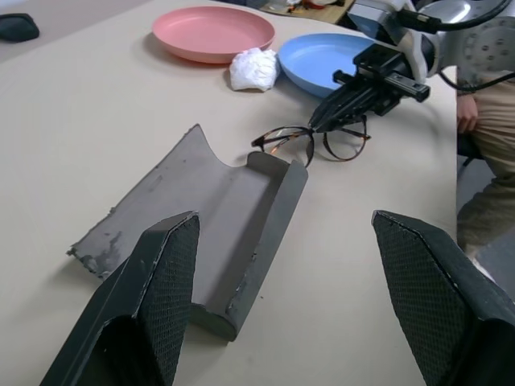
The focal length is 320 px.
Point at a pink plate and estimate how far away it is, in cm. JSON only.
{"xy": [217, 26], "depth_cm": 57.0}
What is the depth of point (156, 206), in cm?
27.0
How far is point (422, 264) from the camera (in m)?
0.07
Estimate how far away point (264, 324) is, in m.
0.21
